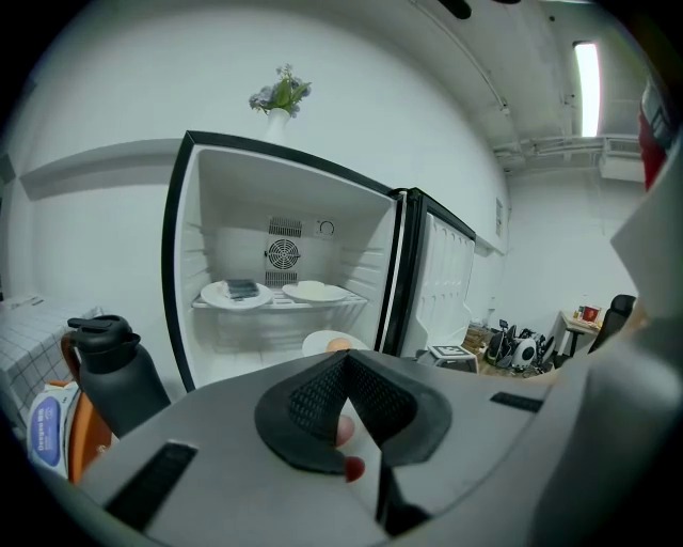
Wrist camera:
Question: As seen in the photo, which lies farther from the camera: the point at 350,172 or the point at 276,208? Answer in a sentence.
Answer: From the camera's viewpoint, the farther of the point at 350,172 and the point at 276,208 is the point at 276,208.

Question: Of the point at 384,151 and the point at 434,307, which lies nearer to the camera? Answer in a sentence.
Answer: Looking at the point at 384,151 and the point at 434,307, what sits nearer the lens is the point at 434,307.

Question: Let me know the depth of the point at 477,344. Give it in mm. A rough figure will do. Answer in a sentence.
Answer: In this image, the depth of the point at 477,344 is roughly 1611 millimetres.

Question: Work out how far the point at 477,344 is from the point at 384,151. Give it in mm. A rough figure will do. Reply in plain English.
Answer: Straight-line distance, the point at 477,344 to the point at 384,151: 2347 millimetres.

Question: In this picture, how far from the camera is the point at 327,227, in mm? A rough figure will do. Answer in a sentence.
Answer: The camera sees the point at 327,227 at a depth of 483 millimetres.

